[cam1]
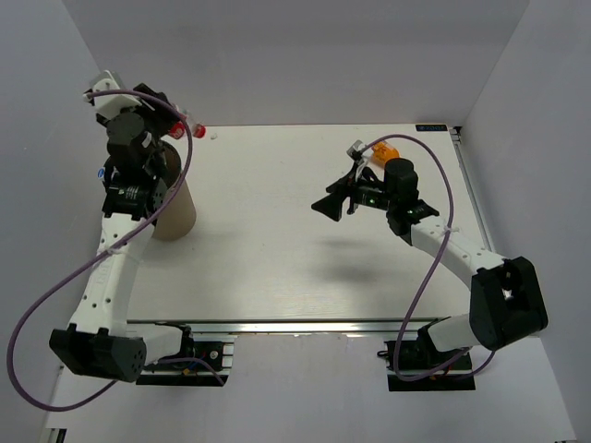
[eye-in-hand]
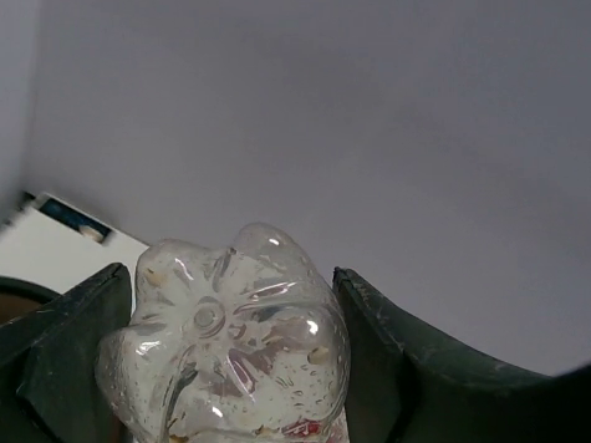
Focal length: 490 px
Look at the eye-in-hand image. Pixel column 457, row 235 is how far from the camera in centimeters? 58.2
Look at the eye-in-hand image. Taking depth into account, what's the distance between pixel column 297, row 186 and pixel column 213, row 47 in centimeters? 18.4
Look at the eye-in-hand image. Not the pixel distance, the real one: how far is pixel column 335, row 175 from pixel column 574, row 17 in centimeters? 26.1
